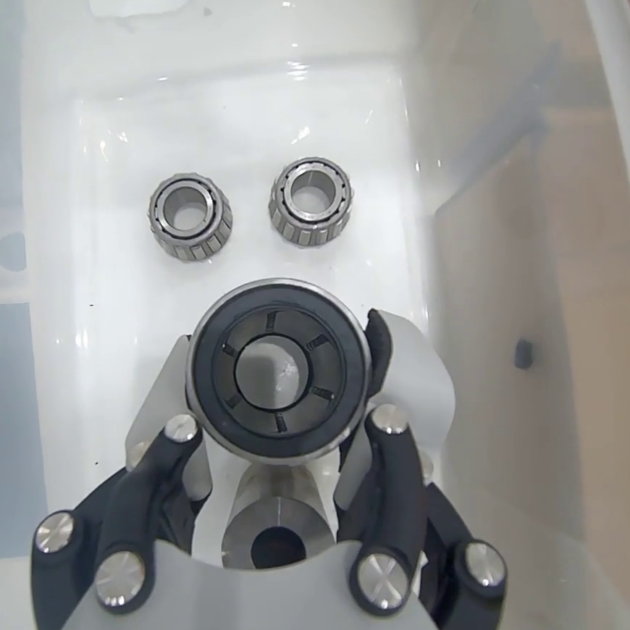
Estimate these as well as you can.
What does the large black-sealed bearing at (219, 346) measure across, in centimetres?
5.1

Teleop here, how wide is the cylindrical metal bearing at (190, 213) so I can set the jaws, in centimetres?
3.6

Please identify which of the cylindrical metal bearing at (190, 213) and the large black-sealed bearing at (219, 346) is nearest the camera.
large black-sealed bearing

